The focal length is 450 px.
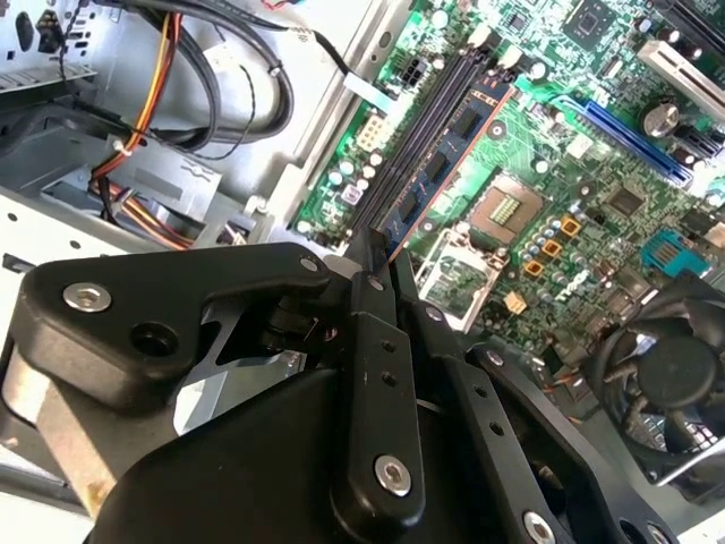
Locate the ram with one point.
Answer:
[436, 170]

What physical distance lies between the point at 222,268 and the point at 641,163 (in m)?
0.29

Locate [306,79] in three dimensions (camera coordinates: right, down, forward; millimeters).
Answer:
(-34, -117, 272)

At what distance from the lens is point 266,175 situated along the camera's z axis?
0.990 feet

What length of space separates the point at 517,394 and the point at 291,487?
2.49 inches

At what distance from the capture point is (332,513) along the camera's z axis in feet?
0.20

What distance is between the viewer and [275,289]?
9.9 centimetres

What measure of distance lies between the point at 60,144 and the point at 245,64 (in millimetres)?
109

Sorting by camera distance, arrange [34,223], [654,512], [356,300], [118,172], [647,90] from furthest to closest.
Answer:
[647,90] > [118,172] > [34,223] > [356,300] > [654,512]

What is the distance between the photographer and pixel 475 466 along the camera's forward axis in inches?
2.89

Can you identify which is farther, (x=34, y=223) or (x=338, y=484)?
(x=34, y=223)

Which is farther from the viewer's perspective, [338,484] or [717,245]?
[717,245]

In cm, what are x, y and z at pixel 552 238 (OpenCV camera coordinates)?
(13.2, -2.3, 30.9)

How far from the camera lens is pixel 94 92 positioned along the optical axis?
264mm

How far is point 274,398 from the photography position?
76 millimetres

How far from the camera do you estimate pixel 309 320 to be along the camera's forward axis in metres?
0.11

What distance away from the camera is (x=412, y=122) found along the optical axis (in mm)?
266

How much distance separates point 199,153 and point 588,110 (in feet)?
0.79
